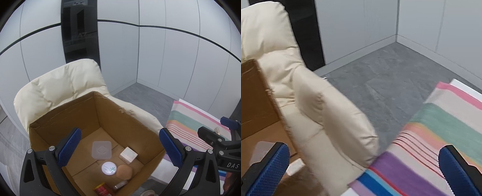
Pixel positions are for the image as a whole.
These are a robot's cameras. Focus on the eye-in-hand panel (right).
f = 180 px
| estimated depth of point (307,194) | 0.228 m. |
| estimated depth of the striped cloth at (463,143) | 0.371 m. |
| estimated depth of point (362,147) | 0.356 m. |
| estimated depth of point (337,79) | 1.267 m. |
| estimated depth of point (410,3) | 1.267 m. |
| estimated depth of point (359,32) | 1.291 m. |
